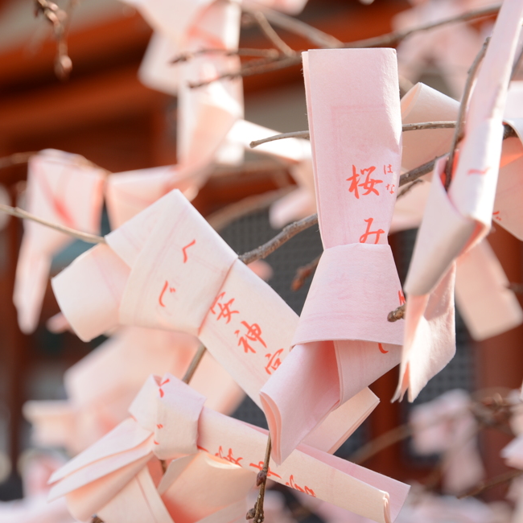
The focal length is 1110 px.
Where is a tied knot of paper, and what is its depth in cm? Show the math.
Position in the image: (348, 243)
Edge pixels: (286, 457), (368, 48)
Apparent size = sqrt((368 - 286)^2 + (457 - 48)^2) = 417 px
Real size: about 10.1 cm
Distance from the camera = focal length * real size / apparent size = 1110 * 10.1 / 417 = 26.9 cm
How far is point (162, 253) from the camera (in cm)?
27.9
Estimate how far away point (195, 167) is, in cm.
32.7
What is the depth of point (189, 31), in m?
0.33
